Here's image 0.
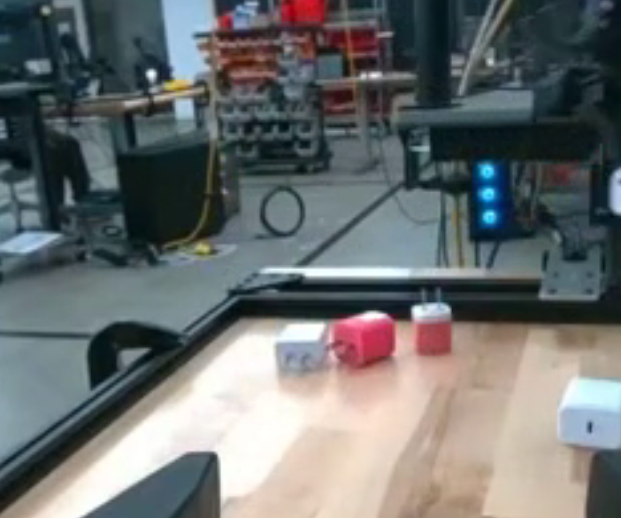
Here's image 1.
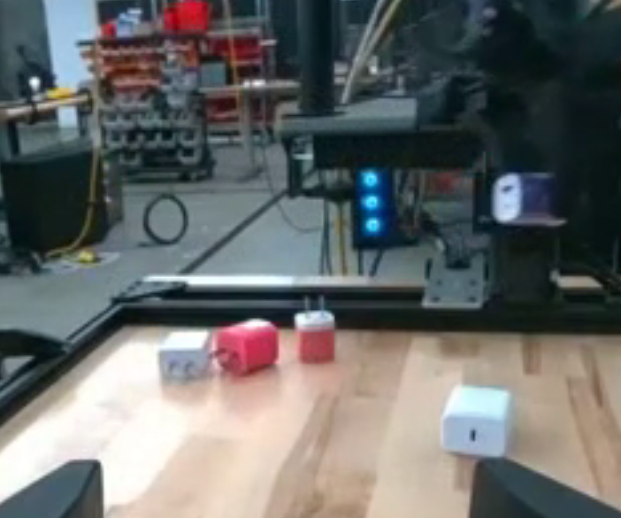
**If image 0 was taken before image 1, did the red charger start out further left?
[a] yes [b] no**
[b]

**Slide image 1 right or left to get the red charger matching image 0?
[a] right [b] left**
[a]

